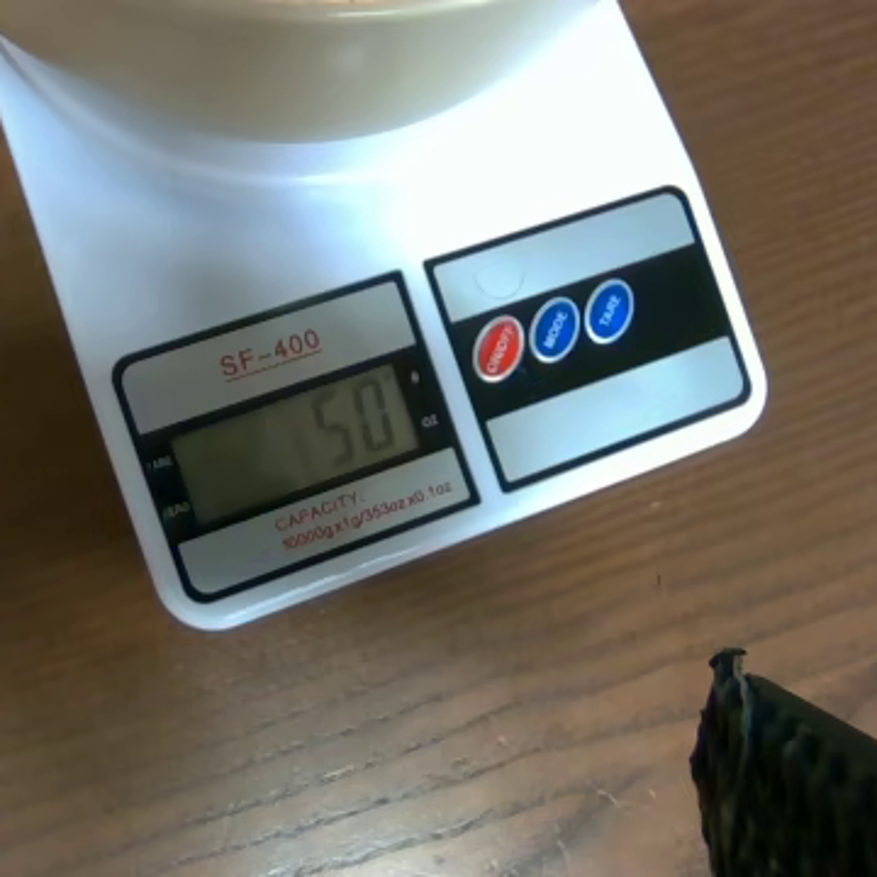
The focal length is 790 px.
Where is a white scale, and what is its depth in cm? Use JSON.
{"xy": [408, 320], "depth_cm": 17.5}
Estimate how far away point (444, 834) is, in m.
0.18
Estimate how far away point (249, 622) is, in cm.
18.1
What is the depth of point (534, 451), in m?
0.18
